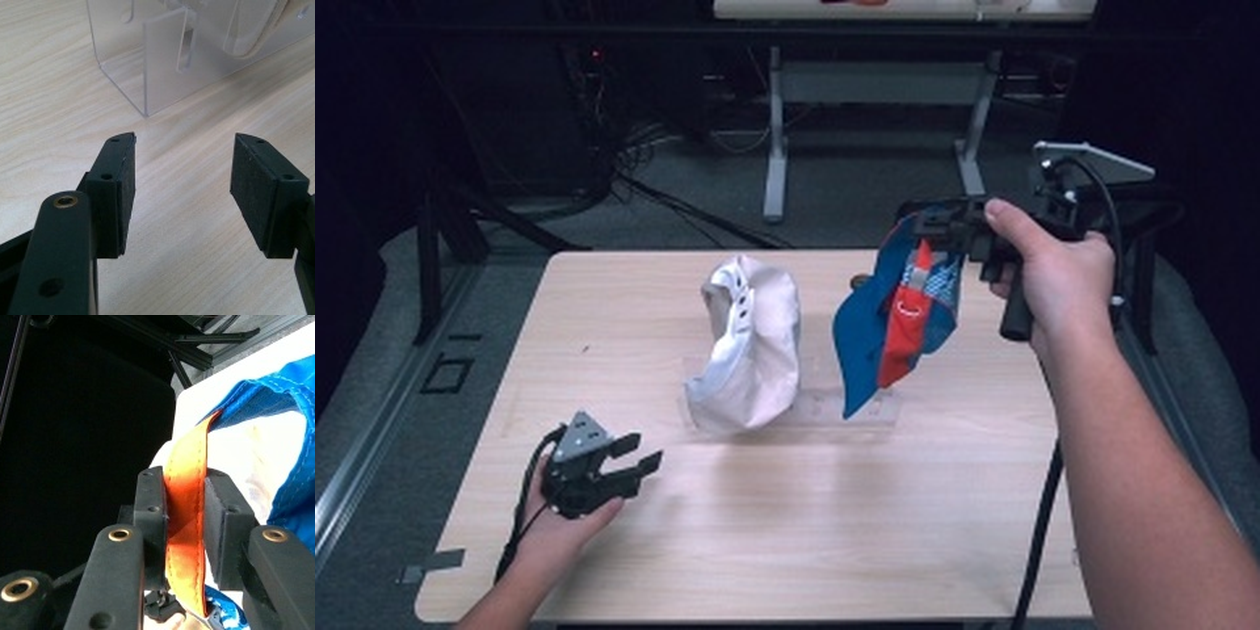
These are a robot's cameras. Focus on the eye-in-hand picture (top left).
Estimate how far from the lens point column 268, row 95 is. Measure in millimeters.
206 mm
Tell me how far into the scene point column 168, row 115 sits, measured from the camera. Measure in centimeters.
19.2 cm
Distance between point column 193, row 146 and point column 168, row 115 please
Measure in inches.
1.2 in
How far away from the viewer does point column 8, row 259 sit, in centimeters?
6.8 cm
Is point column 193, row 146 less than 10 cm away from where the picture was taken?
No
